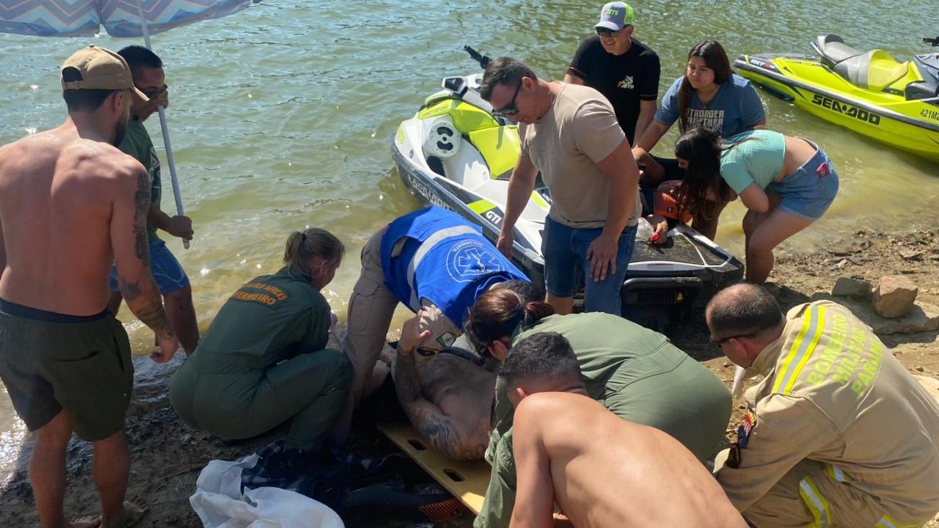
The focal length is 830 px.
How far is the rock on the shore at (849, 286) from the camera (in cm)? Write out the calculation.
Opposite edges: (833, 285), (873, 288)
Actual size ≈ 28.1 cm
Apparent size = √((873 − 833)² + (288 − 285)²) = 40 px
Distance = focal length × actual size / apparent size = 830 × 28.1 / 40 = 583.1 cm
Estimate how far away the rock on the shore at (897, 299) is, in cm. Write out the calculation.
Opposite edges: (872, 296), (917, 296)
Actual size ≈ 30.2 cm
Apparent size = 917 − 872 = 45 px
Distance = focal length × actual size / apparent size = 830 × 30.2 / 45 = 557.0 cm
